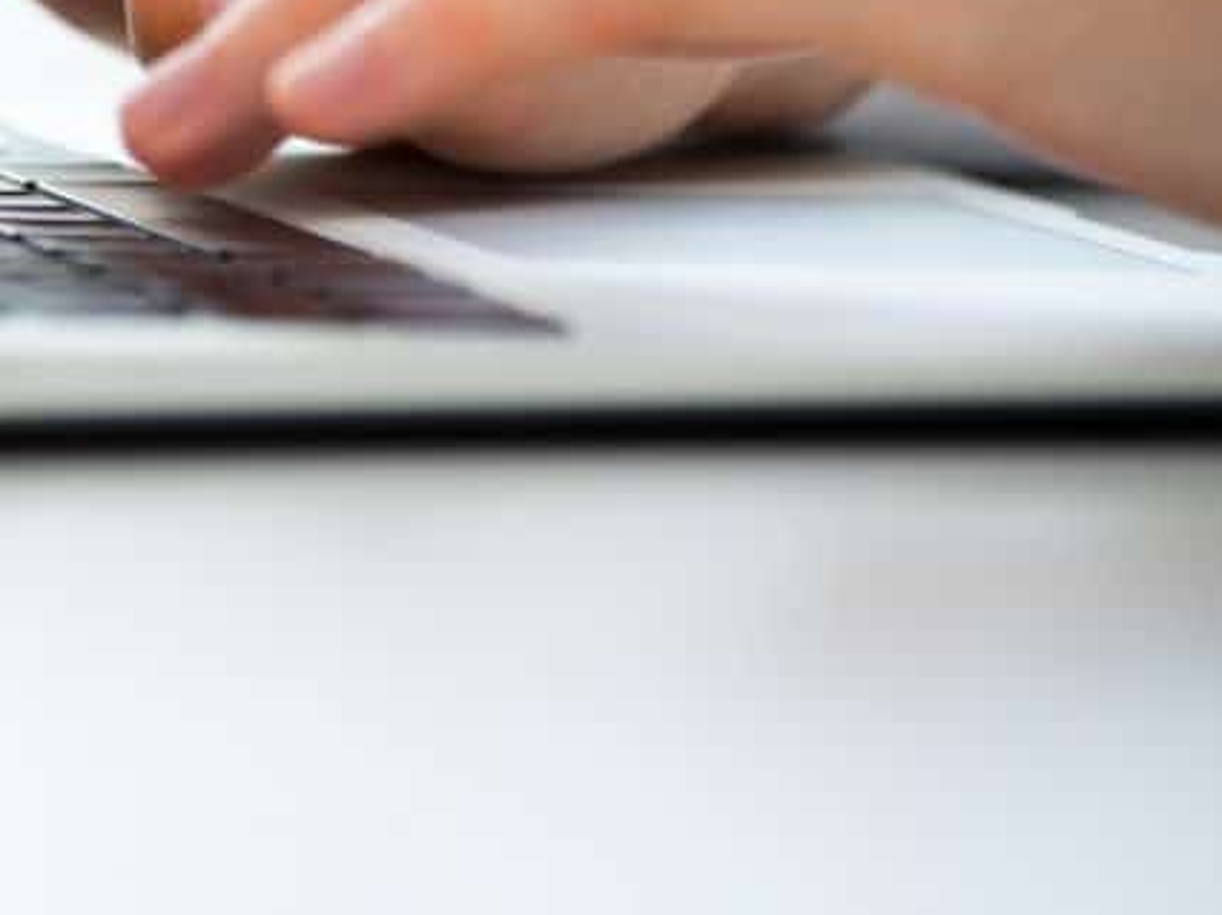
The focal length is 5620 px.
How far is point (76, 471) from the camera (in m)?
0.428
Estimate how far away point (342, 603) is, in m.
0.400
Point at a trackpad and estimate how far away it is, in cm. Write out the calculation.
Position in the image: (773, 230)
Edge pixels: (408, 219), (1166, 268)
Size in the image = sqrt((1166 - 408)^2 + (268 - 219)^2) = 760 px
Real size ≈ 7.1 cm
Distance from the camera = focal length * real size / size in the image = 5620 * 7.1 / 760 = 52.5 cm
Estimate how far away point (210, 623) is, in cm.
39.5
